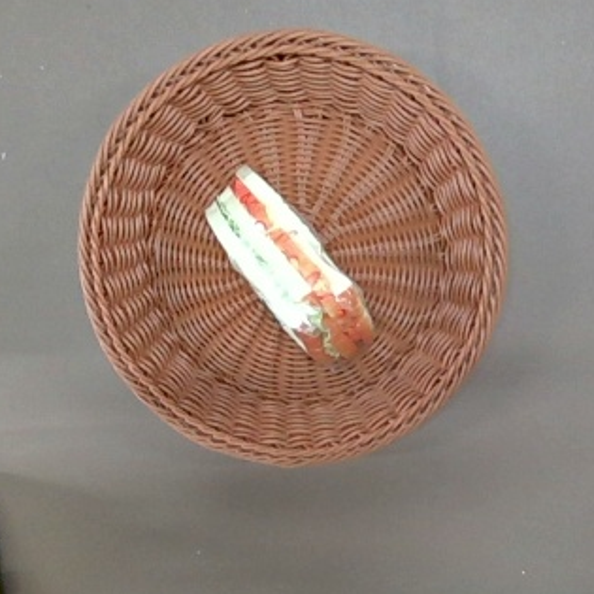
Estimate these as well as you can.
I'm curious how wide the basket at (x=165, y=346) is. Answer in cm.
roughly 29.4 cm
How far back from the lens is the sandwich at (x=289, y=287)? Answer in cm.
roughly 45.5 cm
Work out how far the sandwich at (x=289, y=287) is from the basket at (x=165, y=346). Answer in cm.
roughly 14.3 cm
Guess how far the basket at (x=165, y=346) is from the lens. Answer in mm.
roughly 552 mm
